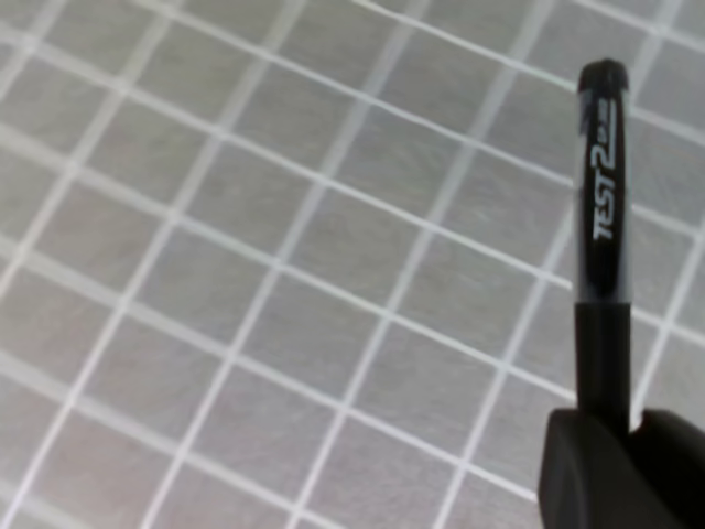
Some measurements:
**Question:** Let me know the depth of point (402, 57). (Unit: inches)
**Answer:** 12.7 inches

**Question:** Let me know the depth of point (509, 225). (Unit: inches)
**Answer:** 12.0 inches

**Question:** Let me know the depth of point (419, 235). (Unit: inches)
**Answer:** 11.9 inches

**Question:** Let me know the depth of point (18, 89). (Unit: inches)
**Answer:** 12.2 inches

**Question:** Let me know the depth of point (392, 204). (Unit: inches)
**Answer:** 12.0 inches

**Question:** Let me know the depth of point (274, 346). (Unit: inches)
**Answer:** 11.5 inches

